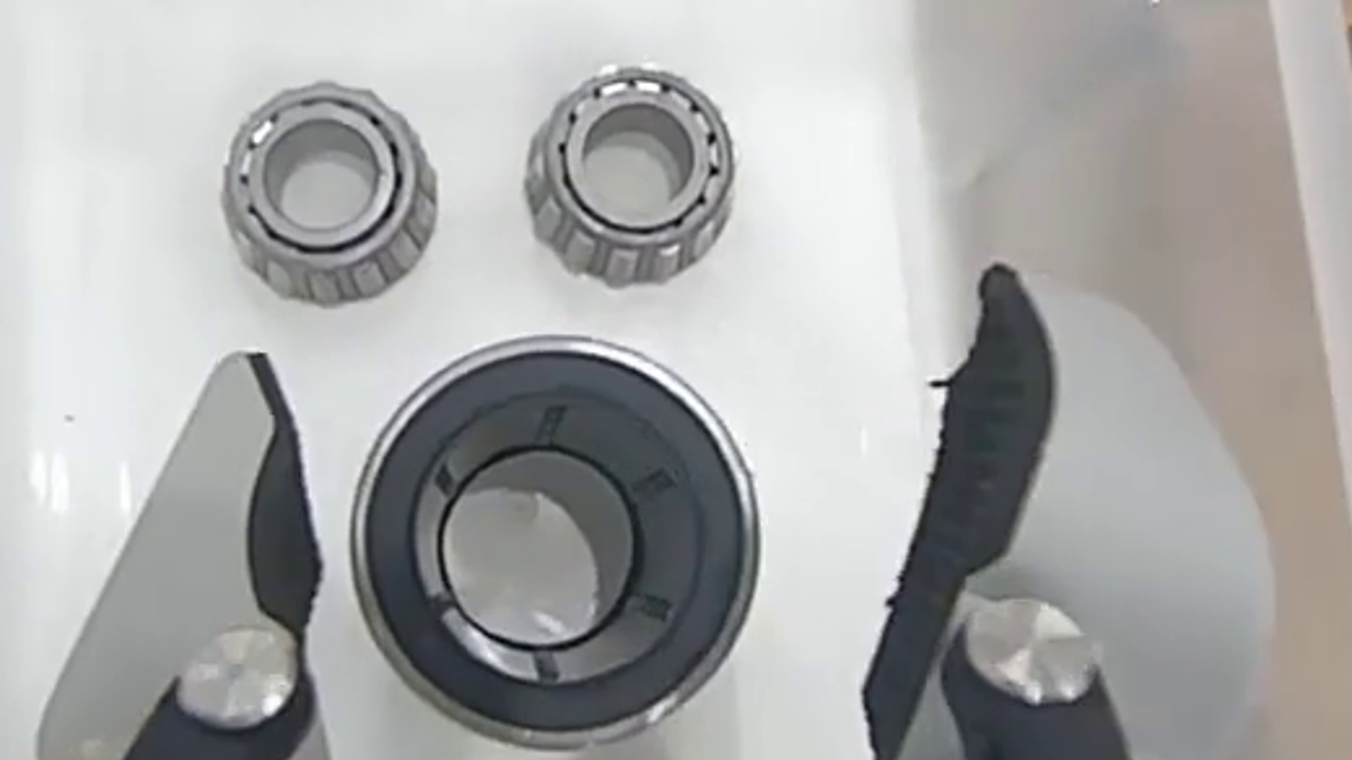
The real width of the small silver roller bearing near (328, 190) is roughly 0.04 m.
